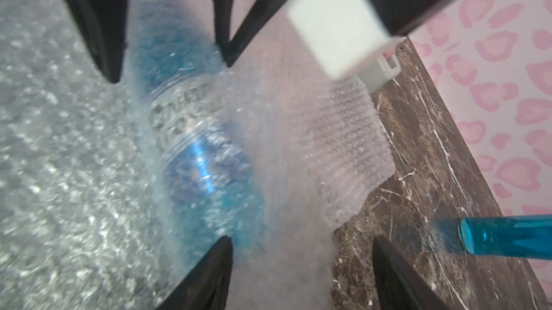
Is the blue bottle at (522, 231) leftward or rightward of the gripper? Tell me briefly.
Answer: Going by the photo, right.
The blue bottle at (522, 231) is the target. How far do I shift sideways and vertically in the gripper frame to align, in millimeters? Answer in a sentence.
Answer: It's 301 mm right and 163 mm down in the gripper's frame.
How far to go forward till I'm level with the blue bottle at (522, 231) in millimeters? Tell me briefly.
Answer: Approx. 140 mm.
